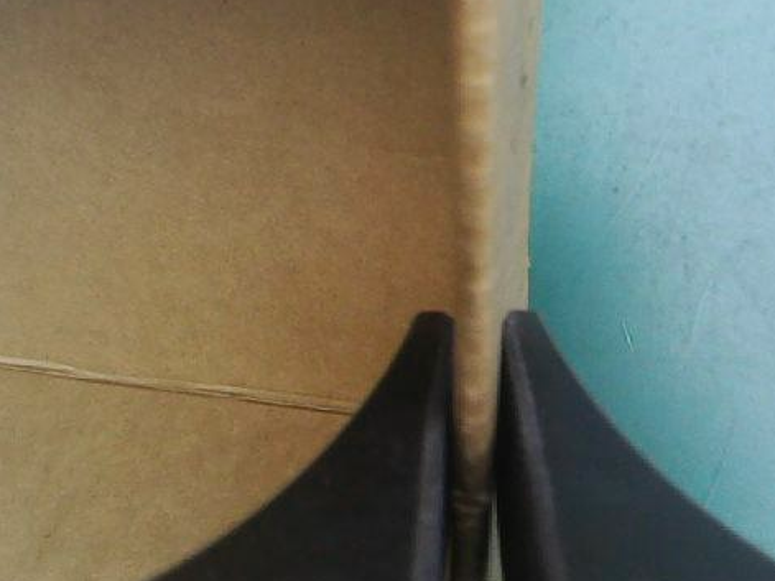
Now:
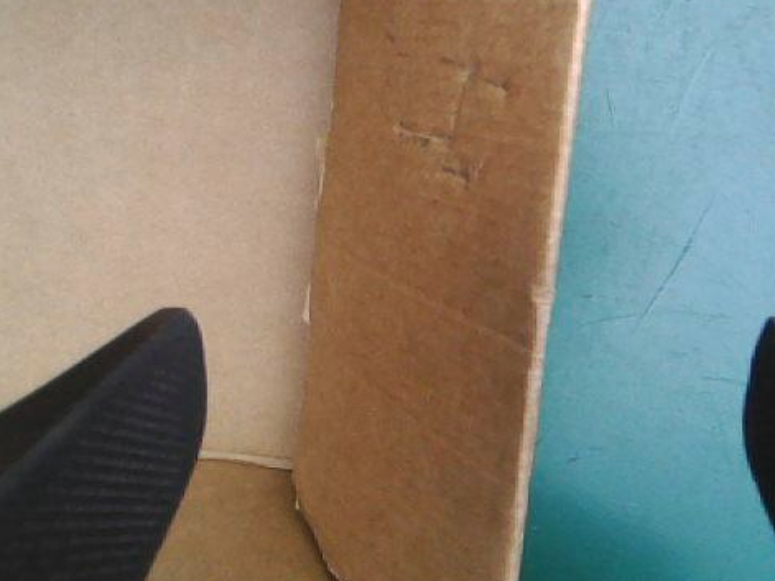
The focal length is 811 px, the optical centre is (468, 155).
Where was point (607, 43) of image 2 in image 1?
[619, 280]
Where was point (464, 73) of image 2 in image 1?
moved
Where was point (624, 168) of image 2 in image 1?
[648, 393]
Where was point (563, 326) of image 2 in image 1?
hidden
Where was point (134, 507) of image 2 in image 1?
on the gripper
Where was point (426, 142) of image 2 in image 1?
moved
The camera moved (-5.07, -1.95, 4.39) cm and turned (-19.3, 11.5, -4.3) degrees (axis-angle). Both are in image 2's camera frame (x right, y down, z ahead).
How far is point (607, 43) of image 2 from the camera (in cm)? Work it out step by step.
Match in image 1: (619, 280)
Lens distortion: small
Corrected for the turn = (619, 280) rotated by (19.3, -11.5, 4.3) degrees = (454, 8)
Parallax in x = 454 - 607 = -153 px
Pixels from centre = 454 - 468 = -14 px
Depth = (focal length * move right - pixels from centre * move ahead) / parallax = (811 * (-5.07) - (-14) * 4.39) / (-153) = (-4111.77 - (-61.46)) / (-153) = -4050.31 / (-153) = 26.5 cm
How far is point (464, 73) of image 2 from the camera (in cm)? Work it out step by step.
Match in image 1: it moved, so can't triangulate
Depth by eye ≈ 18.7 cm
